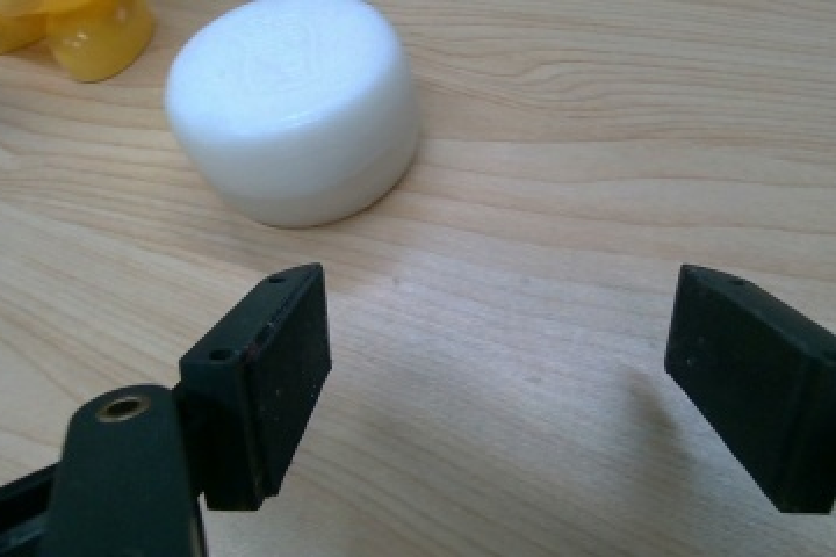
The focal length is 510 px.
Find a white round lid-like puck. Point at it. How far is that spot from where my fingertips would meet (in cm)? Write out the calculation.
Where the fingertips would meet: pixel (496, 317), depth ≈ 11.2 cm
White round lid-like puck: pixel (291, 107), depth ≈ 11.8 cm
Ahead = object depth - fingertip depth = 11.8 - 11.2 = 0.6 cm
Right of the fingertips ≈ -4.8 cm
Down from the fingertips ≈ -4.9 cm
Straight-line distance = √(ahead² + right² + down²) = √(0.6² + (-4.8)² + (-4.9)²) = 6.9 cm
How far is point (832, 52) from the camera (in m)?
0.164
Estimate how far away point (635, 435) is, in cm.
10.7
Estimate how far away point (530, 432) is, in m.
0.109
